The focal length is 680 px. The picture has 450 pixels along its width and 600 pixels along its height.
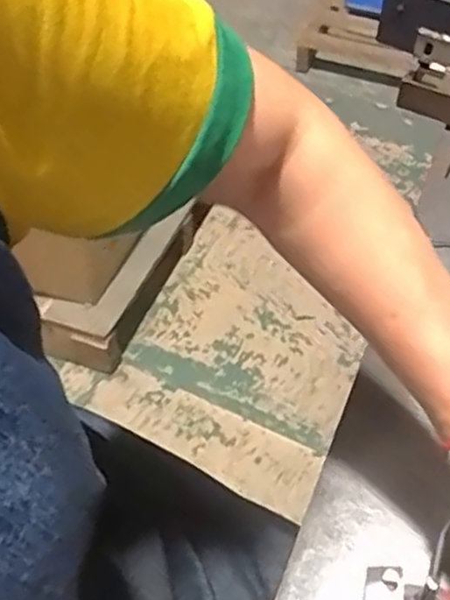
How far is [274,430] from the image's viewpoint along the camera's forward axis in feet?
4.168

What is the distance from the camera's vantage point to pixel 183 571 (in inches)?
19.15

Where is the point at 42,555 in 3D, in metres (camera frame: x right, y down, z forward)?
(-0.059, 0.084, 0.256)

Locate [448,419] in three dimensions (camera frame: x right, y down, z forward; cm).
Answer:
(11.1, 5.7, 33.3)

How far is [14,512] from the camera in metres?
0.245

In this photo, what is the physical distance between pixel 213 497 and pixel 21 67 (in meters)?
0.405

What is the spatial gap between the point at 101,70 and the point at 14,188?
0.052 meters

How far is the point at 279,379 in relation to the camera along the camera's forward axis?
1333mm

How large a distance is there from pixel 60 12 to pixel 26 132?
4.3cm

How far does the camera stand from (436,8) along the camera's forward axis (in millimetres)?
643

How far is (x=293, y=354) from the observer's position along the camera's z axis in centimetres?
137.4

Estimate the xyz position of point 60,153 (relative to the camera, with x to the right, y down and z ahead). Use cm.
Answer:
(-5.8, -5.5, 25.6)

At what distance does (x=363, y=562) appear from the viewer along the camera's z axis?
413 millimetres

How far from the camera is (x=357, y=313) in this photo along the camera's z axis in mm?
350

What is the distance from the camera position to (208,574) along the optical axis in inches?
19.68
